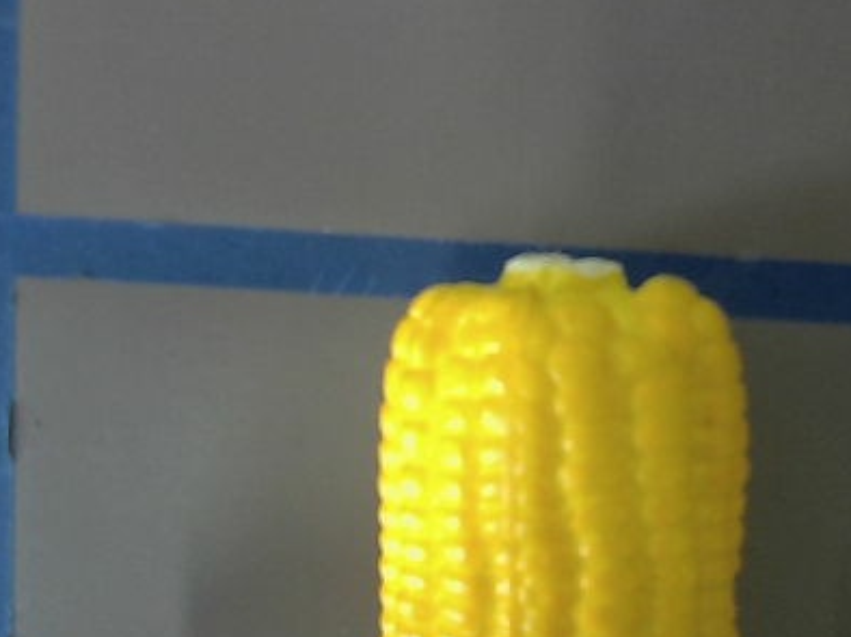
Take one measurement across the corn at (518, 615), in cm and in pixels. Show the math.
Real span ≈ 4.6 cm
Edge pixels: (383, 615), (733, 615)
Span in the image = 733 - 383 = 350 px
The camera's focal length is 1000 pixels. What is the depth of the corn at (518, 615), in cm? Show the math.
Distance = focal length * real span / span in the image = 1000 * 4.6 / 350 = 13.1 cm
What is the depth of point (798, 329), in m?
0.163
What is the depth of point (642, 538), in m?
0.122
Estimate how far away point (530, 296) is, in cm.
12.4
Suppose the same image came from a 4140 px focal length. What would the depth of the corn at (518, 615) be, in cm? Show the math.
Distance = focal length * real span / span in the image = 4140 * 4.6 / 350 = 54.4 cm
